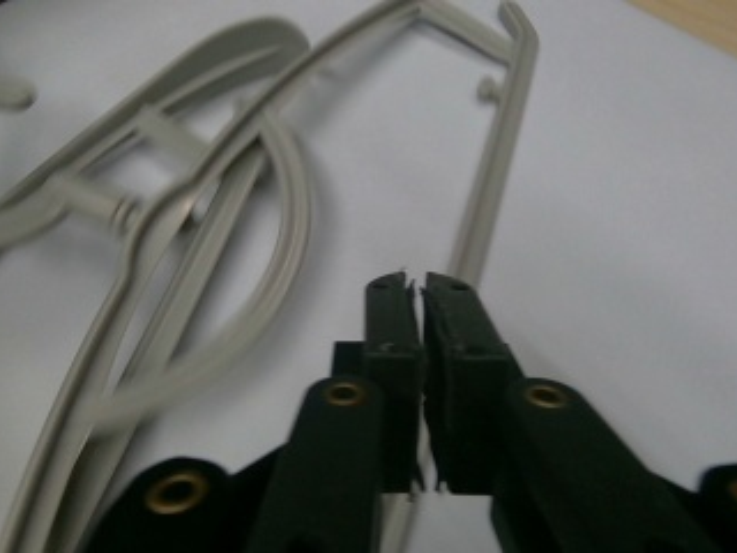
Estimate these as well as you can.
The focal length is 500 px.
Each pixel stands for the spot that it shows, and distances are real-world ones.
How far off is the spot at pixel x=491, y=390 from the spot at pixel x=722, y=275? Approx. 5.9 inches
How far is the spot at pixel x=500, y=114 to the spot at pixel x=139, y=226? Approx. 5.8 inches
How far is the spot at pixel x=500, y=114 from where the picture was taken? Approx. 8.3 inches
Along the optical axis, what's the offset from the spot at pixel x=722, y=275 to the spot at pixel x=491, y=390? Approx. -4.1 inches
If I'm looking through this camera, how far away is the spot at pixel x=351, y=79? Approx. 8.7 inches
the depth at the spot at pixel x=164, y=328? Approx. 6.2 inches
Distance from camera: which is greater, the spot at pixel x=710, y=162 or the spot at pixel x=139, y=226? The spot at pixel x=710, y=162
